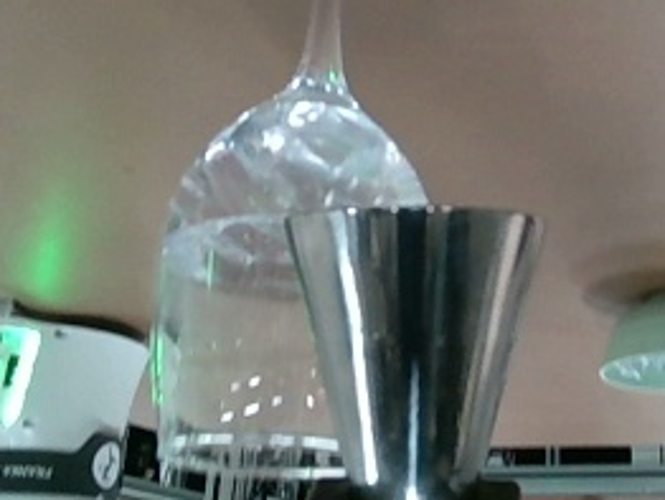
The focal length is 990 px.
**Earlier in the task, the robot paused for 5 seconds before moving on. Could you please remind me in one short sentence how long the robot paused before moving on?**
The robot paused for 5 seconds.

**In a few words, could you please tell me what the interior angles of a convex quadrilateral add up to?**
360 degrees

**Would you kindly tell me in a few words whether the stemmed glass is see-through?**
Yes, it is see-through.

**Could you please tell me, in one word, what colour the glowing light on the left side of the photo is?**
Green

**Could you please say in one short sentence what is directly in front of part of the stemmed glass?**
A shiny metal tapered cup is in front of part of the stemmed glass.

**At what distance from the camera does pixel (x=463, y=211) appear (cm)? Round it. Answer in JSON.**
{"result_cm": 13}

**What distance is the jigger at pixel (x=414, y=346) from the camera at (cm)? Round it. Answer in JSON.**
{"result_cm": 13}

